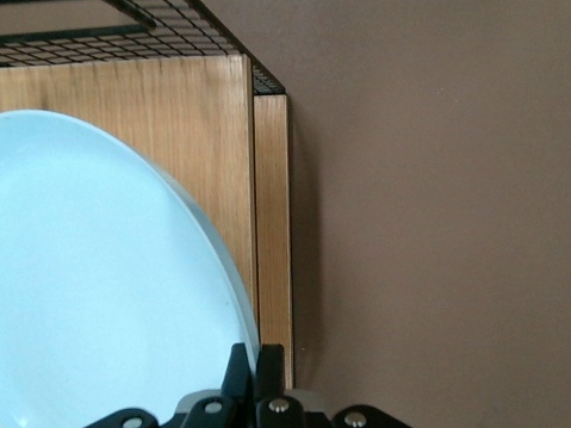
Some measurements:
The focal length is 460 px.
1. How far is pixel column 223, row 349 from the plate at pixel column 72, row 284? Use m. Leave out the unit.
0.068
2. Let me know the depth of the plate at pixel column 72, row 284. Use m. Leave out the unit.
0.183
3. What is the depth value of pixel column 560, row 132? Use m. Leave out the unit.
0.369
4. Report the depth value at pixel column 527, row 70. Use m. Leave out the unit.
0.366
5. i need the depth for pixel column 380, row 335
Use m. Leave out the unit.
0.404
